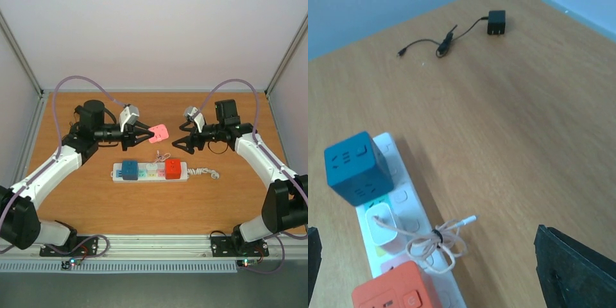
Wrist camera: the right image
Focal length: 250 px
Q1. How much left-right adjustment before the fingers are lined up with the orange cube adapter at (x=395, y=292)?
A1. left 2.5 cm

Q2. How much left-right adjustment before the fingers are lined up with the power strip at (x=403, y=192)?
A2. left 2.9 cm

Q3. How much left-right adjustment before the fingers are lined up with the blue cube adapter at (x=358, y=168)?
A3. left 7.6 cm

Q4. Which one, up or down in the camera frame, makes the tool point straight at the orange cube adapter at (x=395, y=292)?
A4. down

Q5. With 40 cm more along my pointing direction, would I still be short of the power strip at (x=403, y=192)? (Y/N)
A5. N

